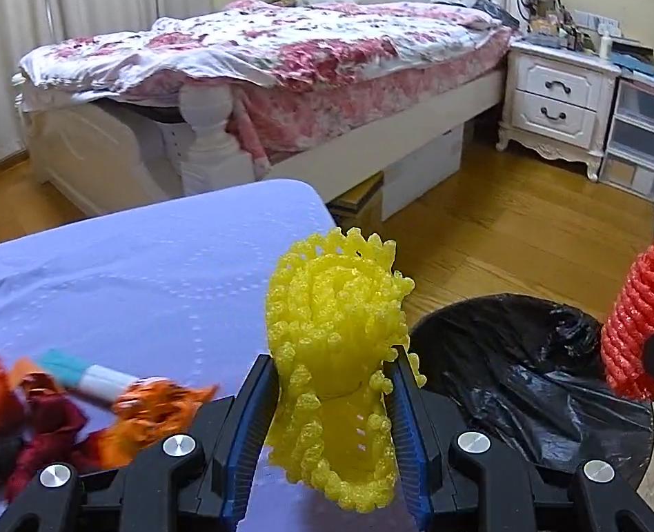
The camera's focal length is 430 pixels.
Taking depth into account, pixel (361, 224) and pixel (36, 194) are 1.78 metres apart.
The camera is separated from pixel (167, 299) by 0.26 metres.
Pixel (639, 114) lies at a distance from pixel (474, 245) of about 1.11 metres.
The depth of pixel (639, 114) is 1.43 metres.
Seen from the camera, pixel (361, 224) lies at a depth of 1.20 metres.
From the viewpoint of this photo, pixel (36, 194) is 1.84 metres away.
